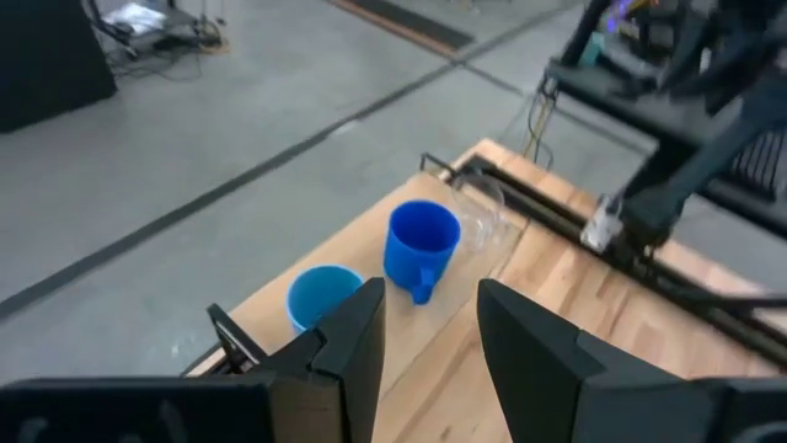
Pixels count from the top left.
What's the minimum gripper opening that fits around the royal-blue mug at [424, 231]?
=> I'd say 3.1 in.
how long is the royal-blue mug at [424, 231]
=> Roughly 4.5 in at its longest.
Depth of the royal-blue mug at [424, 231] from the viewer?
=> Around 20.3 in.
